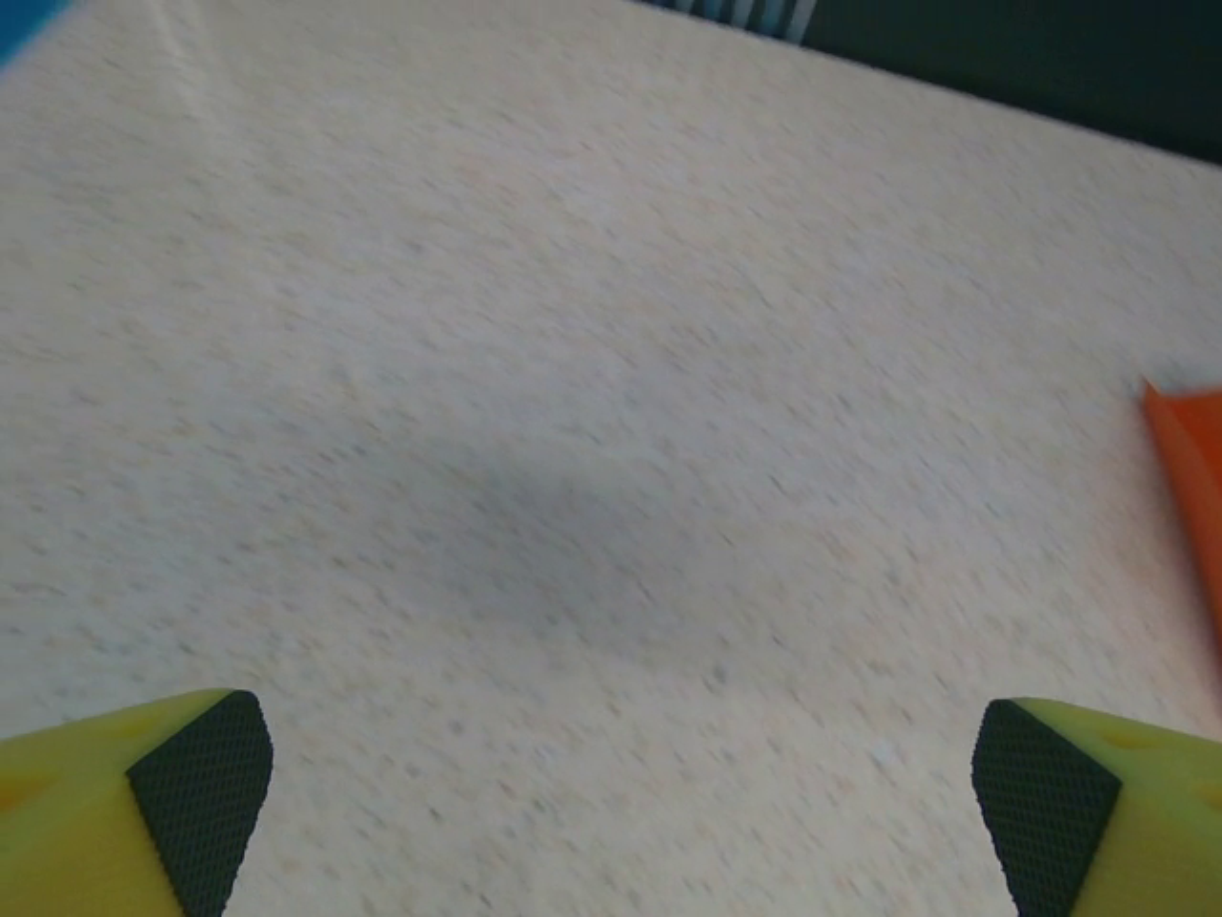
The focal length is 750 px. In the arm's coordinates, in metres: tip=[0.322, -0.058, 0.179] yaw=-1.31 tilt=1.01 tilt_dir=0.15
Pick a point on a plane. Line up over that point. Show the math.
Plane: pixel (1194, 478)
Spot straight below the gripper: (529, 823)
Offset right in the image ≈ 0.272 m
Offset up in the image ≈ 0.136 m
Image right, in the arm's axes = (cos(yaw), sin(yaw)) = (cos(-1.31), sin(-1.31)) = (0.258, -0.966)
Image up, in the arm's axes = (-sin(yaw), cos(yaw)) = (0.966, 0.258)
Move = offset right × image right + offset up × image up = 0.272 × (0.258, -0.966) + 0.136 × (0.966, 0.258) = (0.202, -0.228) m
Goal = tip + move = (0.322, -0.058) + (0.202, -0.228) = (0.524, -0.286) m
Distance to move = √(0.202² + (-0.228)²) = 0.305 m
Already lined up (within 0.02 m)? 0.305 ≥ 0.02, so no
